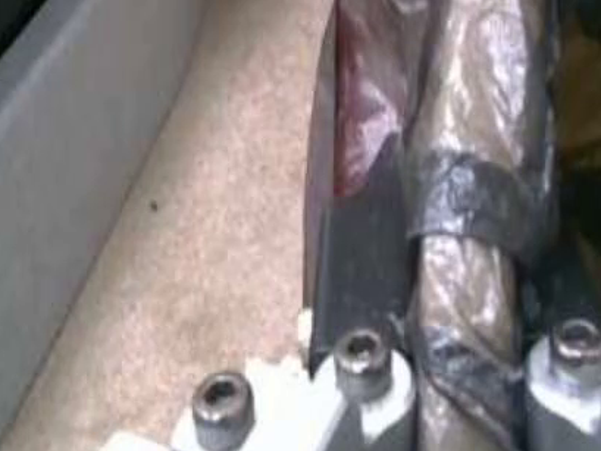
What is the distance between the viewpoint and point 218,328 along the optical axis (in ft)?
2.28

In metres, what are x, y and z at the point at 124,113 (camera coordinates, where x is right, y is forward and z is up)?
(-0.189, 0.792, 0.092)

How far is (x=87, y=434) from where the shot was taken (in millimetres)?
648

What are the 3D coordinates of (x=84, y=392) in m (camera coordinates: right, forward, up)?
(-0.193, 0.678, -0.112)

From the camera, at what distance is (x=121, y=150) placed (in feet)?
2.59

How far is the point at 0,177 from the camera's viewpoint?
616 mm

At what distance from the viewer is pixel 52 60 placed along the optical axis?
67.1 centimetres

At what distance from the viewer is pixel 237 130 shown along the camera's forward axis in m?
0.88

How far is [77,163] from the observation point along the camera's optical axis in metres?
0.72

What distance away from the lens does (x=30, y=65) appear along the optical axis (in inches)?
25.46

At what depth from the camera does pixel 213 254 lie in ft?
2.48
